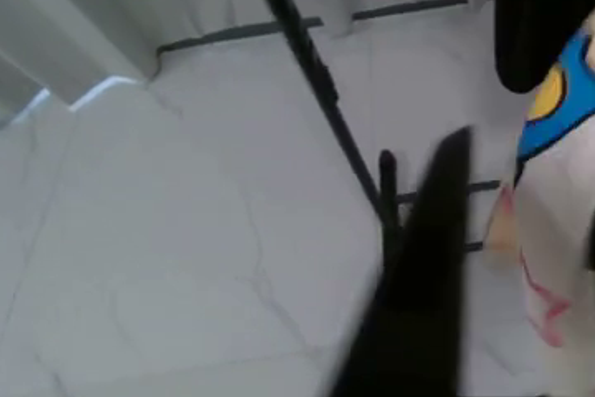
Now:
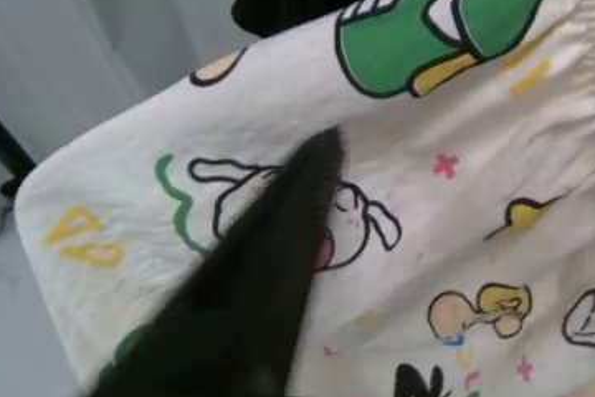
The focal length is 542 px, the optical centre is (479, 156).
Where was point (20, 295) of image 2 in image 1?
[184, 120]
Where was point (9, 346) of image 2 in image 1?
[184, 160]
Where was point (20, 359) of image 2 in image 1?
[196, 171]
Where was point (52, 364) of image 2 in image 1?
[222, 175]
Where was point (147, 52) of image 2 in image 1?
out of view
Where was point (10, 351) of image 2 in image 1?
[186, 164]
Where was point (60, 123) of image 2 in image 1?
out of view
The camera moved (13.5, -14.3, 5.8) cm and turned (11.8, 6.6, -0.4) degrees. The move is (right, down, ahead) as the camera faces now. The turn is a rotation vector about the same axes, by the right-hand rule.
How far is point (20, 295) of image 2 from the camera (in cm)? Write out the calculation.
Same point in image 1: (184, 120)
Lens distortion: too large to triangulate
Estimated depth ≈ 123.9 cm
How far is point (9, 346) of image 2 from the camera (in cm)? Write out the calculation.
Same point in image 1: (184, 160)
Lens distortion: too large to triangulate
Estimated depth ≈ 115.7 cm
